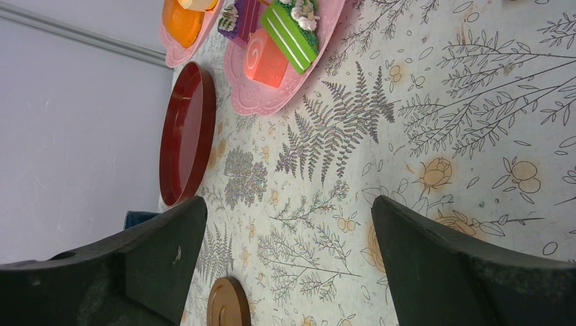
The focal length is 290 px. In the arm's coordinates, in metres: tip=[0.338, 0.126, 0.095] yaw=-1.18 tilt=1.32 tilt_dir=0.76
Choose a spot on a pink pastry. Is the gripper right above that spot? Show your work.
Pink pastry: at (265, 60)
Where the gripper would land: (398, 212)
Offset right in the image: about -0.123 m
Offset up in the image: about 0.172 m
Image right, in the arm's axes = (cos(yaw), sin(yaw)) = (cos(-1.18), sin(-1.18)) = (0.381, -0.925)
Image up, in the arm's axes = (-sin(yaw), cos(yaw)) = (0.925, 0.381)
Move = offset right * image right + offset up * image up = -0.123 * (0.381, -0.925) + 0.172 * (0.925, 0.381) = (0.112, 0.179) m
Goal = tip + move = (0.338, 0.126) + (0.112, 0.179) = (0.450, 0.305) m
Length of the move = sqrt(0.112^2 + 0.179^2) = 0.211 m
Lined up (within 0.02 m)? 0.211 >= 0.02, so no
